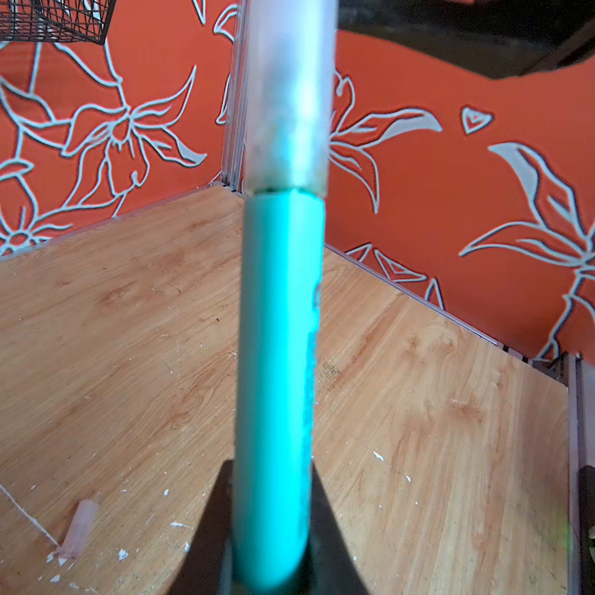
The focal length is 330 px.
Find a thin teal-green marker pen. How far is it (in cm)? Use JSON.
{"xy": [290, 29], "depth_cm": 5.3}
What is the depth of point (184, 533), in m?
0.281
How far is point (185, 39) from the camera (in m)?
0.572
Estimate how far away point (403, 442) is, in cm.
37.6
